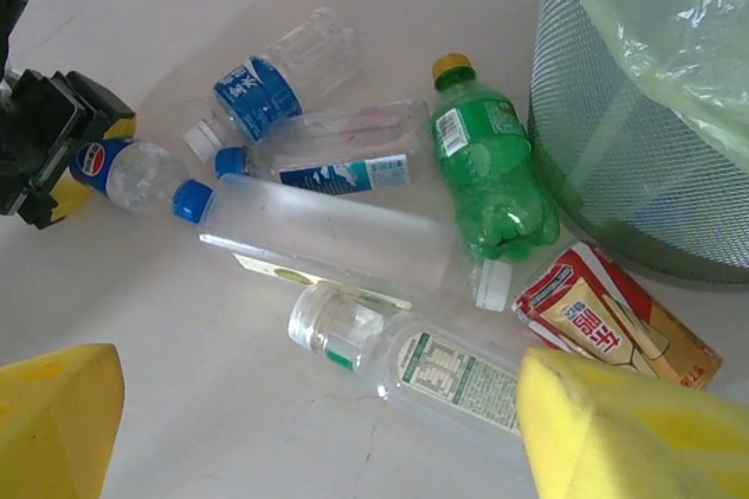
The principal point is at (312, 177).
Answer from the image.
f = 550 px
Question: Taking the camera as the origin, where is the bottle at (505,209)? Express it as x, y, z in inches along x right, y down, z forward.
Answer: [4.7, 0.8, 13.3]

